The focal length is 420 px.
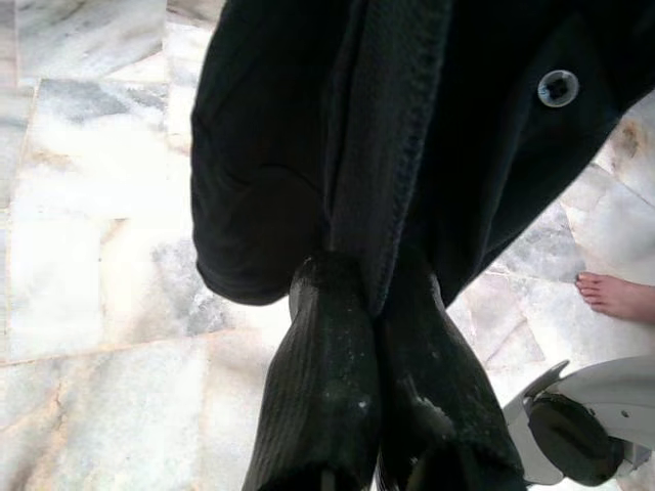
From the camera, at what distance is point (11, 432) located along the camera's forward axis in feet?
2.00

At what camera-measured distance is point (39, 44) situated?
931 mm

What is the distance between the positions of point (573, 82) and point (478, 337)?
79.8 centimetres

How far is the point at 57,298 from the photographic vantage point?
2.299 feet

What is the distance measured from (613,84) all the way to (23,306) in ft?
2.76

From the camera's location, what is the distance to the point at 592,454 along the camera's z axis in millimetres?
352

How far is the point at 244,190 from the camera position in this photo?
0.16m

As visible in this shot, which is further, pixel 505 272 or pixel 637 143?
pixel 637 143

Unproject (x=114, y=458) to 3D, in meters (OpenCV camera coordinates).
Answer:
(-0.332, 0.327, 0.620)

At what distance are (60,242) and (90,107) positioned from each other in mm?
323

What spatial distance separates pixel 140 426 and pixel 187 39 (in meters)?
0.89

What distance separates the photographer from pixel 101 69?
933mm

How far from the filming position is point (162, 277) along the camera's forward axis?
0.75 m

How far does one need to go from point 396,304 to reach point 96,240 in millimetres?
825

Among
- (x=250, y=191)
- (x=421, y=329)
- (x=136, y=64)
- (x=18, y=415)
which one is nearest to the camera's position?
(x=421, y=329)

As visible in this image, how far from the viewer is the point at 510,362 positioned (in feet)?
2.67

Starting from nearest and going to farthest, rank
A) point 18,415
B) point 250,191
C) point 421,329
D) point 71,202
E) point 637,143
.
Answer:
point 421,329 → point 250,191 → point 18,415 → point 71,202 → point 637,143

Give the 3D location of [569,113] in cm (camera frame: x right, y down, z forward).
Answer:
(5.8, -3.2, 10.1)

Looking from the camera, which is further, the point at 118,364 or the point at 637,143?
the point at 637,143

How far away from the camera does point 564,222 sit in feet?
3.31

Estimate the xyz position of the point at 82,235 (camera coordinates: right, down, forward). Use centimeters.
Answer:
(-46.4, -1.4, 75.8)

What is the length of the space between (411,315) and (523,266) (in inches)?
37.74

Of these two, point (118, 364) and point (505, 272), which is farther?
point (505, 272)
